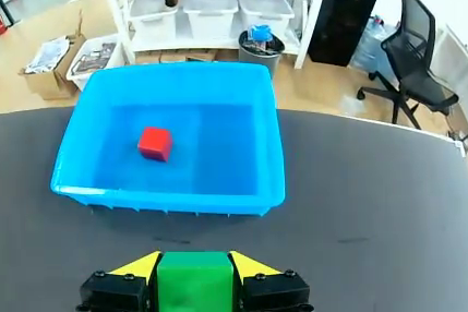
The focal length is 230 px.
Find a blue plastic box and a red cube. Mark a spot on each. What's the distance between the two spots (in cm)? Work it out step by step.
Blue plastic box: at (76, 164), depth ≈ 24.1 cm
Red cube: at (155, 143), depth ≈ 25.1 cm
Gap in the image plane ≈ 9.7 cm
Depth gap = 25.1 − 24.1 = 1.0 cm
Total distance = √(gap in the image plane² + depth gap²) = √(9.7² + 1.0²) = 9.8 cm
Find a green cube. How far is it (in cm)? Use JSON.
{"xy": [194, 291], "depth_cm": 8.9}
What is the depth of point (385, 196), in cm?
24.5
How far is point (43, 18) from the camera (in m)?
1.919
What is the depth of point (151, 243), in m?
0.237
